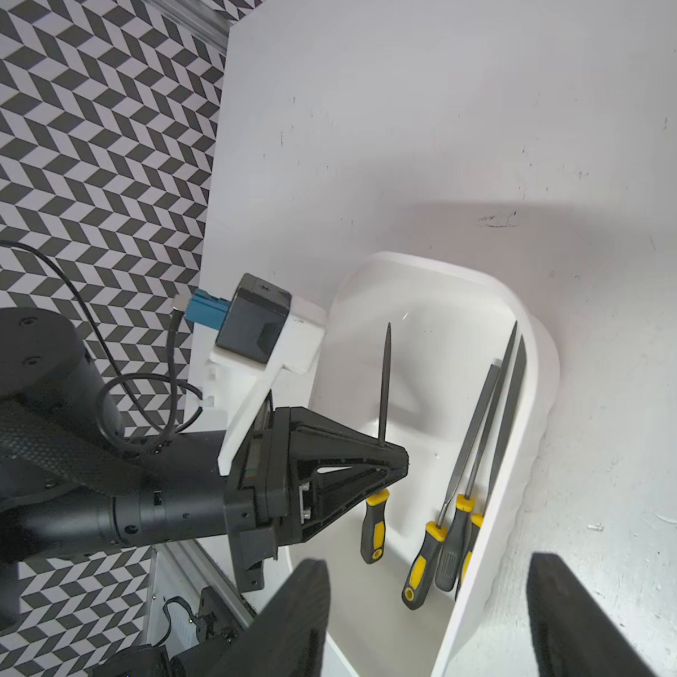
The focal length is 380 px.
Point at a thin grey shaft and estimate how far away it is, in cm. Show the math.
Location: (494, 370)
Opposite edges: (438, 525), (496, 365)
Apparent size = √((496 - 438)² + (525 - 365)²) = 170 px
True size ≈ 11.6 cm
Depth = focal length · true size / apparent size = 380 · 11.6 / 170 = 25.9 cm
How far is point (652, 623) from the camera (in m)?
0.196
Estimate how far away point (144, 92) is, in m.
0.566
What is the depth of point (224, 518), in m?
0.199
